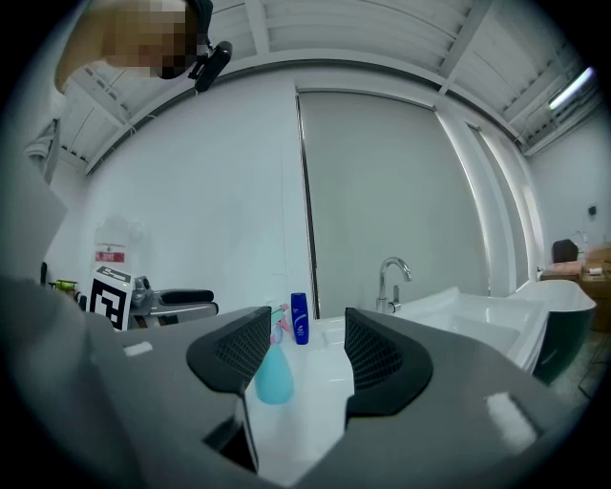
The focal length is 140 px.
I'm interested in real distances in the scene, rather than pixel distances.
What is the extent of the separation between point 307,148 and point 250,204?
21.60 inches

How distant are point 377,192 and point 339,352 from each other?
81.3cm

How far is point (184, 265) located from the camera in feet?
1.84

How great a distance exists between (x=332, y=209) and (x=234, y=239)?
0.51m

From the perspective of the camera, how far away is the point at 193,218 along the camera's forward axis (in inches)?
23.65

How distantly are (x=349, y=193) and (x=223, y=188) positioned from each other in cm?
66.2

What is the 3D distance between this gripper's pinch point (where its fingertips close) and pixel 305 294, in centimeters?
37.9

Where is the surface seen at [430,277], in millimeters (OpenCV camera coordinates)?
(740, 216, 692)

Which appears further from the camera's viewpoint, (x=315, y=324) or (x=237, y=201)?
(x=237, y=201)

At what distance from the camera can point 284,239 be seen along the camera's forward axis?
57.6 cm

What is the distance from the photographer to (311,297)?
1.800 ft

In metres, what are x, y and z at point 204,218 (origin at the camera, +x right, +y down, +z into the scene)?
(-0.480, -0.109, 0.599)

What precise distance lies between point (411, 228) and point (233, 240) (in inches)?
37.46

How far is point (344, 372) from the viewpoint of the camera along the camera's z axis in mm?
286

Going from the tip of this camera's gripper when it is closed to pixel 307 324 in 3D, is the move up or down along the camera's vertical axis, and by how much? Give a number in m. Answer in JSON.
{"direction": "down", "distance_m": 0.226}

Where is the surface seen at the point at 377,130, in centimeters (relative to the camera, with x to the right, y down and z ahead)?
(54.5, -84.5, 87.3)

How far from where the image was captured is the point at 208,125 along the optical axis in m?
0.72

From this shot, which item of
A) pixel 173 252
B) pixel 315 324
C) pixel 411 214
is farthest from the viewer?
pixel 411 214

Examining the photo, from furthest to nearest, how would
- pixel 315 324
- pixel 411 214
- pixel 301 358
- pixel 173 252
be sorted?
pixel 411 214, pixel 173 252, pixel 315 324, pixel 301 358

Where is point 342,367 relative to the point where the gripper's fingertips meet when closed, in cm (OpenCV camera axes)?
(10.4, 28.4, 20.1)

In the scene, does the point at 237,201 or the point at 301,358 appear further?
the point at 237,201

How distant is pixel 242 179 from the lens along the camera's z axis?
0.63 metres

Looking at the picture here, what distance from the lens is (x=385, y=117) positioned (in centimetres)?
90.8

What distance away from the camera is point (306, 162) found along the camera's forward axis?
80.3cm

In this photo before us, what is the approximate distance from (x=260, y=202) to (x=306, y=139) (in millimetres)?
595

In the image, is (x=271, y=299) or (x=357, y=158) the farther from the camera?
(x=357, y=158)

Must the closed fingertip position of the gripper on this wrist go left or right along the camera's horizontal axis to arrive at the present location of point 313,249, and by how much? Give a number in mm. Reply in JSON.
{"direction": "right", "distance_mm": 44}
